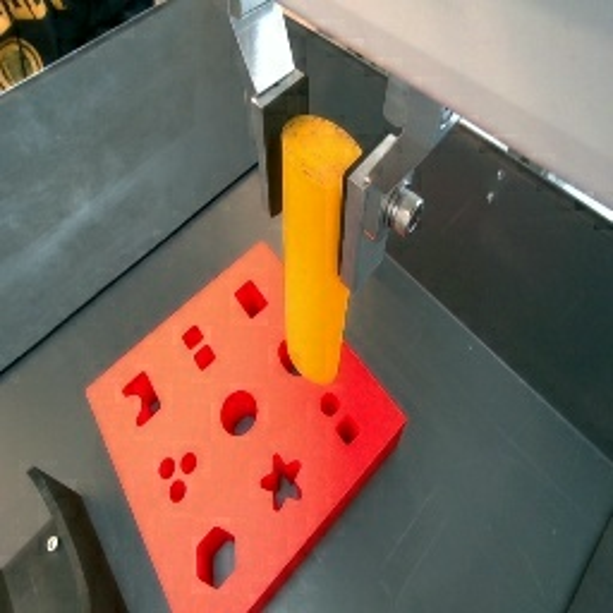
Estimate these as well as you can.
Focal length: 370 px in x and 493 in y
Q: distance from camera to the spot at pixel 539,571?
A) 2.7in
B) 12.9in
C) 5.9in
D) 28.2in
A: B
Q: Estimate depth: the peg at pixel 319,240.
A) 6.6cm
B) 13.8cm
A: B
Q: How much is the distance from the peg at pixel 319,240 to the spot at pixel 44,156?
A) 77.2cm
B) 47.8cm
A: B
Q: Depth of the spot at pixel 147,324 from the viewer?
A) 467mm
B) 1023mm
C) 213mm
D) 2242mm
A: A
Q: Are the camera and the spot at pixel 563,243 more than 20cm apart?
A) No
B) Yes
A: B
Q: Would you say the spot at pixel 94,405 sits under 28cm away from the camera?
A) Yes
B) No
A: B
